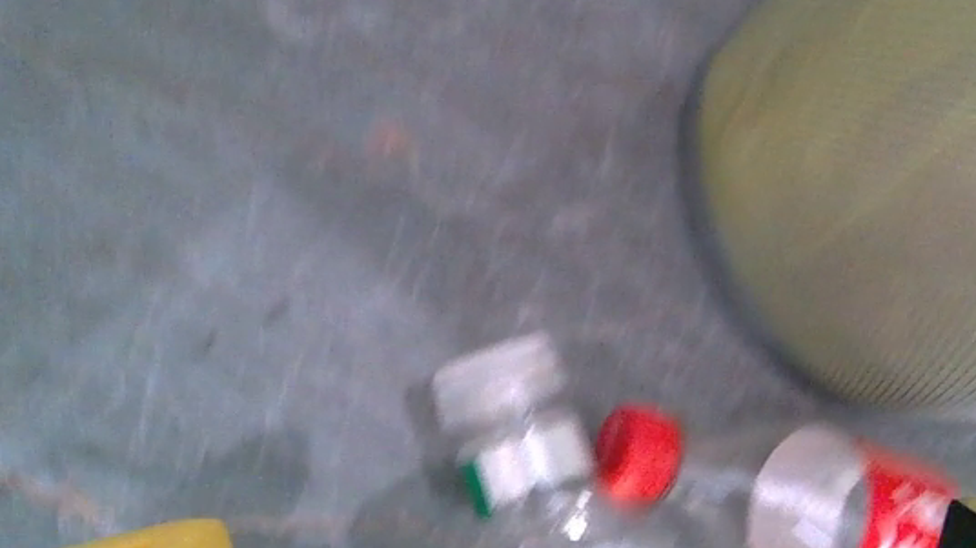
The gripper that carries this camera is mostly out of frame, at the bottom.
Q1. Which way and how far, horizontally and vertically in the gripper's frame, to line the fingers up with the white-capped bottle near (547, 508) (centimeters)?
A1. Left 1.1 cm; down 8.6 cm.

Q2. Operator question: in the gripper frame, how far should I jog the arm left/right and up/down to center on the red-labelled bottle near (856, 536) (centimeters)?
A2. Right 8.9 cm; down 10.6 cm.

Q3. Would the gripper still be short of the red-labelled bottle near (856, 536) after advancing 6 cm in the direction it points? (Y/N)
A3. Y.

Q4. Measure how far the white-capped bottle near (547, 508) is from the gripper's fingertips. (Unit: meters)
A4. Approximately 0.128 m.

